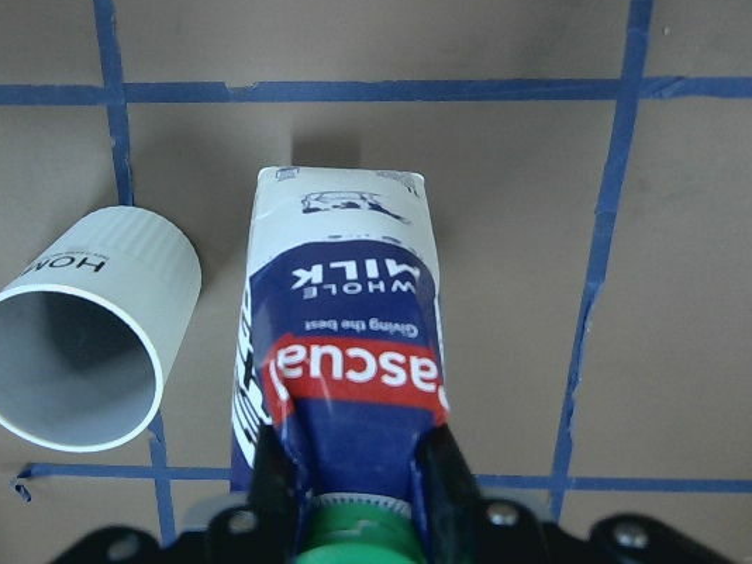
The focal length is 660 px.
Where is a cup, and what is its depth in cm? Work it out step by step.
Pixel: (65, 356)
Endpoints: (11, 429), (177, 228)
Size in the image = √((177 − 11)² + (429 − 228)²) = 261 px
Actual size ≈ 11.7 cm
Depth = focal length × actual size ÷ size in the image = 660 × 11.7 ÷ 261 = 29.6 cm
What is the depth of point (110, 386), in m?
0.315
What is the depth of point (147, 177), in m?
0.331
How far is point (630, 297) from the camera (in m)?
0.342
